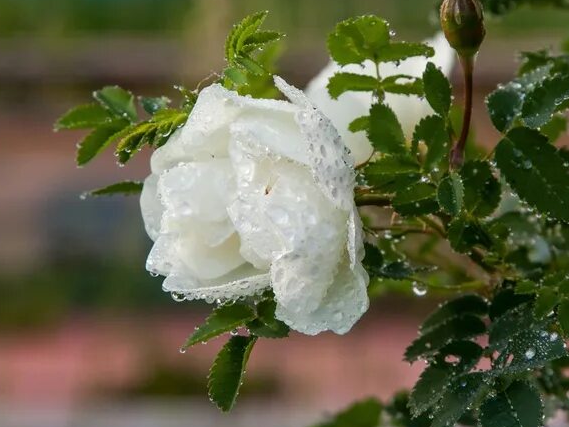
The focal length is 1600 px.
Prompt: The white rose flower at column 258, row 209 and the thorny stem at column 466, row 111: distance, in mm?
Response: 57 millimetres

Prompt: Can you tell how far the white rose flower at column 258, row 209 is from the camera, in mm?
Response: 319 millimetres

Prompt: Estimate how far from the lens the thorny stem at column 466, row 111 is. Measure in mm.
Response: 349 millimetres

